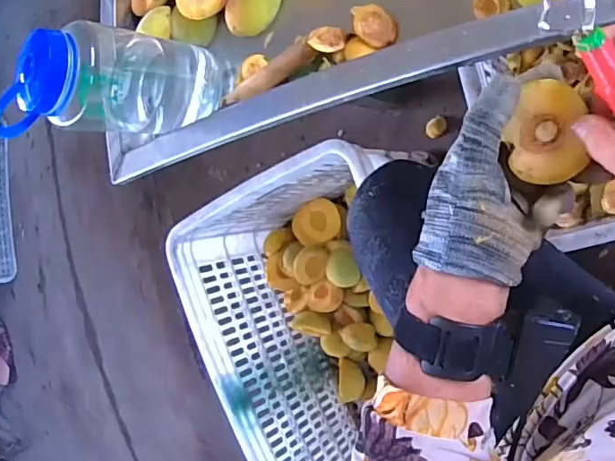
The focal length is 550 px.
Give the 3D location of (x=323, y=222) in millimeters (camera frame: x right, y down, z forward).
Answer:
(26, -12, 864)

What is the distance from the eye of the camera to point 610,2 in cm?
30.3

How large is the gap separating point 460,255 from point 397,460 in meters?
0.132

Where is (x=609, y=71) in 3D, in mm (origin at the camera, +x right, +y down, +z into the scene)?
(146, -82, 236)

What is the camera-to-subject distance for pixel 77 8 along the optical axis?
1410 mm

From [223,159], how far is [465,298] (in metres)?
0.838

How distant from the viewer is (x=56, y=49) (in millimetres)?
389

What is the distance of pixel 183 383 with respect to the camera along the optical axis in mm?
1245

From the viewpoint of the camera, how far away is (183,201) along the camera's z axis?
116.9cm

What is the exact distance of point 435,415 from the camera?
30.6 cm

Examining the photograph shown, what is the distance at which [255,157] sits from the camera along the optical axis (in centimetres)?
105.4

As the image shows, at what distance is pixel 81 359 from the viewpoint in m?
1.486

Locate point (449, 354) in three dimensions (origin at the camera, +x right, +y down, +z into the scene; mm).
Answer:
(78, 71, 299)

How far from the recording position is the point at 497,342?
309mm
